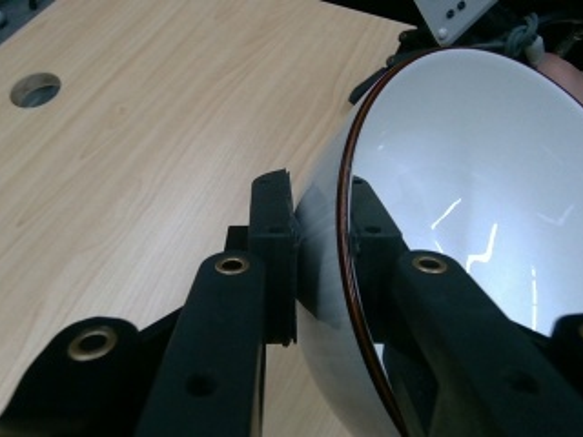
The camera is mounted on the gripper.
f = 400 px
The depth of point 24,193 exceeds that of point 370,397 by 24.8 cm.
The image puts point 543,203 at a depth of 17.6 cm.
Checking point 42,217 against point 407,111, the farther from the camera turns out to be point 42,217.
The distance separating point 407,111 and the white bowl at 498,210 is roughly 6.7 cm.
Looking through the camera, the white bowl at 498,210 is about 18.1 cm away.
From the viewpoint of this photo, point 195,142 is 35.3 cm away.
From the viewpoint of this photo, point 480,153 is 17.5 cm away.
